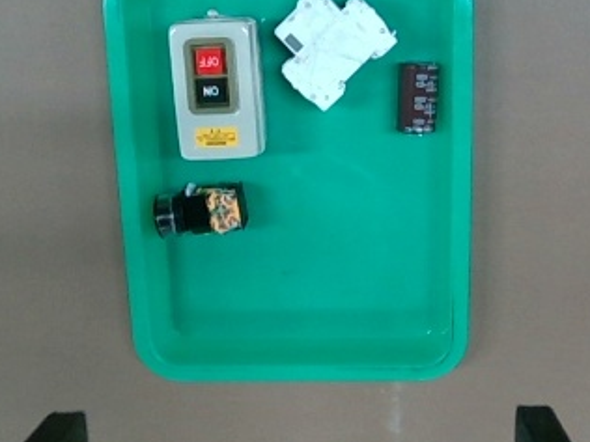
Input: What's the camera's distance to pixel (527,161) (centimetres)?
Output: About 54 cm.
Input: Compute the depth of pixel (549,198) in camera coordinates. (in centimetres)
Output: The camera is 55 cm from pixel (549,198).
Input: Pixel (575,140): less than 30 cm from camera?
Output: no
